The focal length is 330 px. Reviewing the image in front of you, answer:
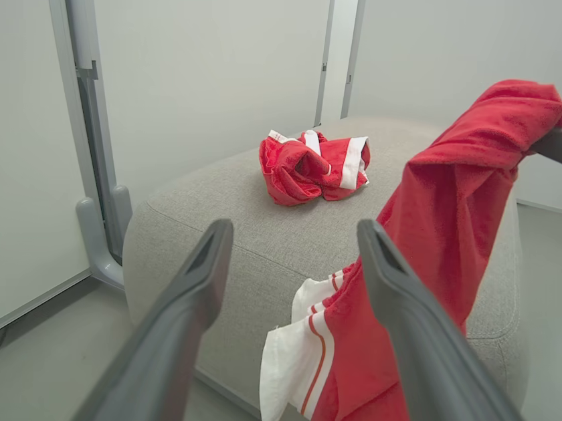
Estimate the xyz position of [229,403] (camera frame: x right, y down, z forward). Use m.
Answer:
(-0.088, 0.334, 0.569)

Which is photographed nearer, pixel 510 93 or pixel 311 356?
pixel 510 93

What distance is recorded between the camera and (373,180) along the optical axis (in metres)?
0.521

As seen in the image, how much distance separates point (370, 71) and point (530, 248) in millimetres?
934

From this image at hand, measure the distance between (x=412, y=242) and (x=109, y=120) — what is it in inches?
27.13

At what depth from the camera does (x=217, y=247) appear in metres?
0.091

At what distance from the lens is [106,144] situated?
0.696 metres

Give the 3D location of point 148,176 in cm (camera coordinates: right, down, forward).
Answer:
(-32.2, -8.4, 81.6)

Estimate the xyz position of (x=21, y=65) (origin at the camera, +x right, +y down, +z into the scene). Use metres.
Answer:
(-0.411, -0.231, 0.524)

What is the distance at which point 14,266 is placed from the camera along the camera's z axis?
0.608 metres

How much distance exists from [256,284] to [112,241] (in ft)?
1.776

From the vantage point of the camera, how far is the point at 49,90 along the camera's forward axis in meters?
0.573

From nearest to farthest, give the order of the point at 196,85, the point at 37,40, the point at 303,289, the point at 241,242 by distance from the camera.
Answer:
the point at 303,289 < the point at 241,242 < the point at 37,40 < the point at 196,85

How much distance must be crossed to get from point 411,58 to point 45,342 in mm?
1462

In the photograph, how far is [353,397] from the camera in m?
0.257

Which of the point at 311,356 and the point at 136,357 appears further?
the point at 311,356

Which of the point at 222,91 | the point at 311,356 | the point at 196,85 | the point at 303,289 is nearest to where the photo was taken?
the point at 311,356

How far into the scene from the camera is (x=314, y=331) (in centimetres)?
27.2

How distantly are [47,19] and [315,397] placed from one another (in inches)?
26.63

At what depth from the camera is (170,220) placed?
0.461 meters

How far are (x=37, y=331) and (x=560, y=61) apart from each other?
5.546 ft

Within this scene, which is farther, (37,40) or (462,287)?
(37,40)

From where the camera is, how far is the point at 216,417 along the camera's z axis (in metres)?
0.548
